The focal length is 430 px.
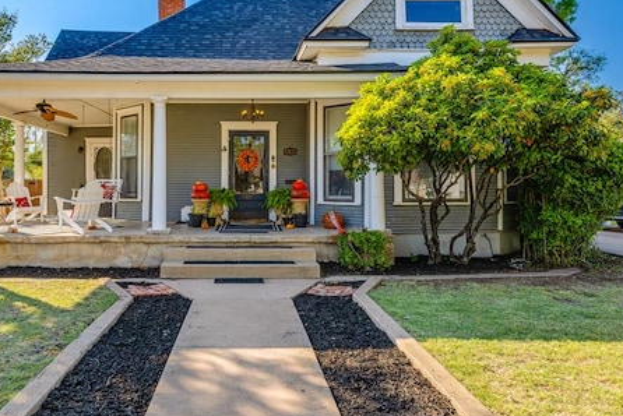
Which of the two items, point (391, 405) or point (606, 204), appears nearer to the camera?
point (391, 405)

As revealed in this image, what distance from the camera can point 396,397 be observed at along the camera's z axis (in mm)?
3094

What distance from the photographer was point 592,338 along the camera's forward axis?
443cm

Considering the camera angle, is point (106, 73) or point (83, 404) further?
point (106, 73)

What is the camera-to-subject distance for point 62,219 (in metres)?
7.67

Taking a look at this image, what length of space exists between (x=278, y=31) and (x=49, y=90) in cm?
571

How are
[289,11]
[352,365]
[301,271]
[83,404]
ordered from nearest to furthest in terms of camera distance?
[83,404], [352,365], [301,271], [289,11]

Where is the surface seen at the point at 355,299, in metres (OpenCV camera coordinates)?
(0.53, 1.17, 5.67)

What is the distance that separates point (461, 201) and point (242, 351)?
6.70 meters

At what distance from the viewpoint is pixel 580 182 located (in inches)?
311

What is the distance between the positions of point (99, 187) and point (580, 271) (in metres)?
8.45

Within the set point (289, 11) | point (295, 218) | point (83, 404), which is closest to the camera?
point (83, 404)

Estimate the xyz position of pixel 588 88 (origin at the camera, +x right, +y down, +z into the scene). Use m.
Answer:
(4.14, -1.82, 7.07)

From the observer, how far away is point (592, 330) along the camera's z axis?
469 cm

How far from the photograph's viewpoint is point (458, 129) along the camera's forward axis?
6.24 meters

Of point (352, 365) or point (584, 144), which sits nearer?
point (352, 365)

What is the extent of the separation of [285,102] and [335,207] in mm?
2628

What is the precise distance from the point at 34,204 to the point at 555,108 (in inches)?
539

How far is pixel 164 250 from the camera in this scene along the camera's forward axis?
723 cm

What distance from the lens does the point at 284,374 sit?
3.39 m

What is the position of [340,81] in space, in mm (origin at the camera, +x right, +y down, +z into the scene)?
(476, -2258, 7742)

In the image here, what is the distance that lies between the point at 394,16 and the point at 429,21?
0.78 meters

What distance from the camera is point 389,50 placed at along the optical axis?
9.30m
